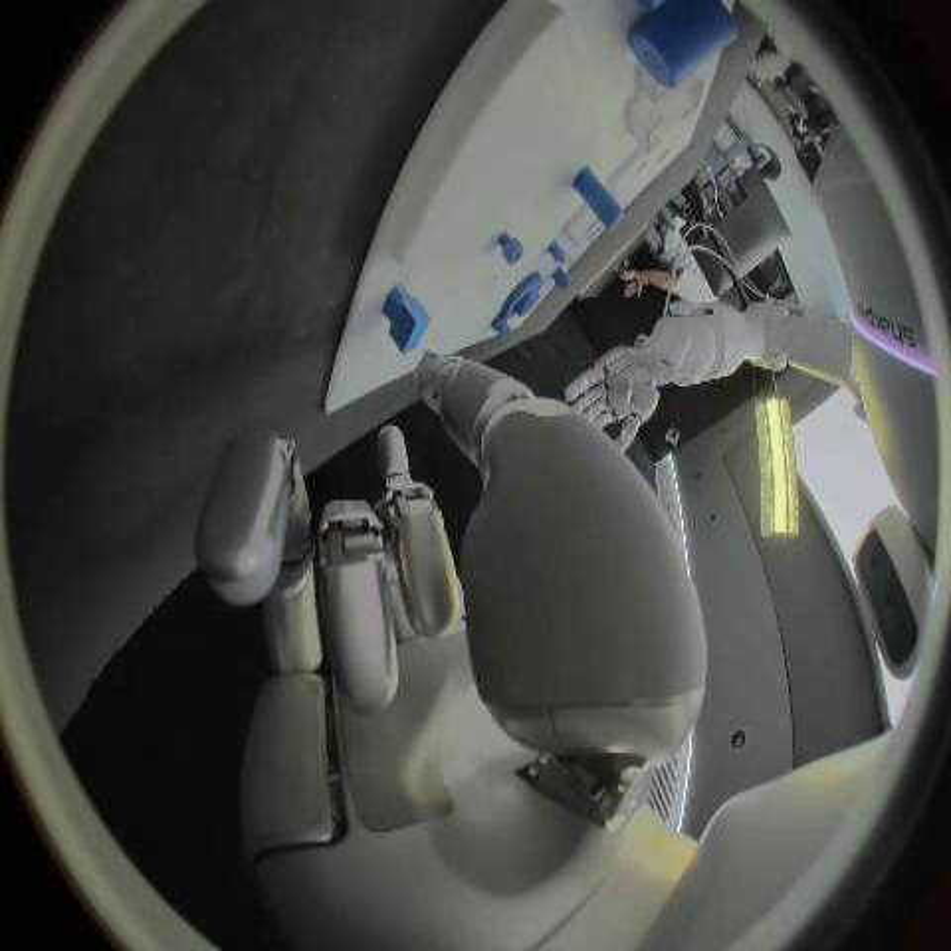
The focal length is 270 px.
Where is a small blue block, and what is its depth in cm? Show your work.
Location: (405, 316)
Edges: (389, 326), (425, 308)
Apparent size = √((425 − 389)² + (326 − 308)²) = 40 px
True size ≈ 2.1 cm
Depth = focal length × true size / apparent size = 270 × 2.1 / 40 = 14.2 cm
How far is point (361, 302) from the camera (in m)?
0.119
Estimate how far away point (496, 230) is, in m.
0.134
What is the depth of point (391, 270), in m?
0.116
